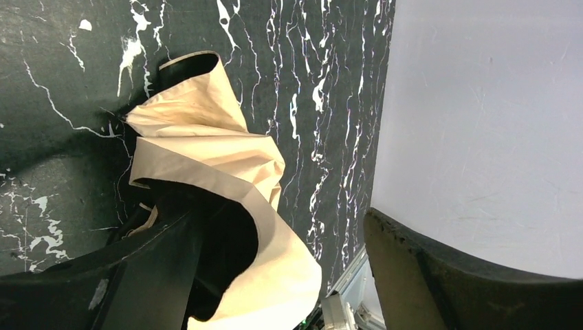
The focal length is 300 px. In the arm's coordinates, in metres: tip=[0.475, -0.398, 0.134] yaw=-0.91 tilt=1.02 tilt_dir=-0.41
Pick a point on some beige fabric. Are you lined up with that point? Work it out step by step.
Beige fabric: at (199, 150)
Where the gripper would land if lowered straight down: (153, 153)
Offset right in the image ≈ 0.001 m
Offset up in the image ≈ 0.013 m
Image right, in the arm's axes = (cos(yaw), sin(yaw)) = (cos(-0.91), sin(-0.91)) = (0.614, -0.790)
Image up, in the arm's axes = (-sin(yaw), cos(yaw)) = (0.790, 0.614)
Move = offset right * image right + offset up * image up = 0.001 * (0.614, -0.790) + 0.013 * (0.790, 0.614) = (0.011, 0.007) m
Goal = tip + move = (0.475, -0.398) + (0.011, 0.007) = (0.486, -0.391) m
Length of the move = sqrt(0.011^2 + 0.007^2) = 0.013 m
Lined up (within 0.02 m)? 0.013 < 0.02, so yes
